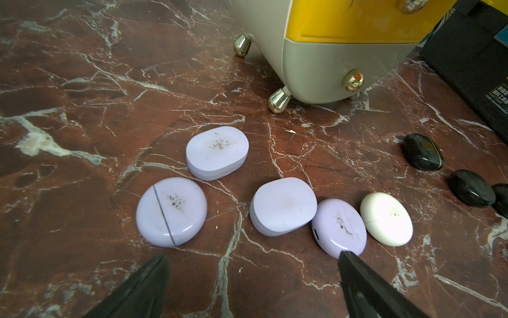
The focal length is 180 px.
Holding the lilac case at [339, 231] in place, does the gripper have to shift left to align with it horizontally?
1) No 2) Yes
1)

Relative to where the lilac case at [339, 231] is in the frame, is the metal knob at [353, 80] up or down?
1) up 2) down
1)

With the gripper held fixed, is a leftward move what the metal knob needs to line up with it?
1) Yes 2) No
1)

